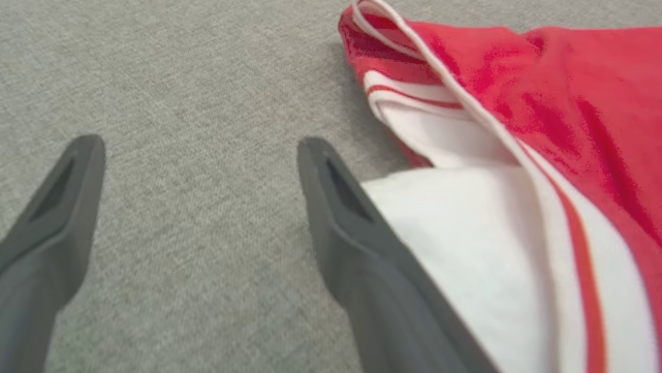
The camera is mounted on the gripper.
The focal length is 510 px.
[request] So how far away from us is the spot at <599, 21> in this picture?
[reply] 25.6 centimetres.
[request] Estimate the real-world distance between the spot at <412, 51> and the spot at <472, 262>.
[reply] 8.5 centimetres.
[request] How far off is the spot at <373, 164> from the spot at <599, 21>?
[reply] 16.3 centimetres.
[request] Under 24 centimetres from the camera, the spot at <260, 327>?
[reply] Yes.
[request] If you stretched a string from the spot at <126, 162> straight to the spot at <168, 52>, how long would it be?
[reply] 6.1 centimetres.
[request] which is deeper the spot at <373, 164> or the spot at <472, 262>
[reply] The spot at <373, 164>.
[request] What's the camera depth reading for the spot at <168, 52>?
[reply] 18.2 centimetres.
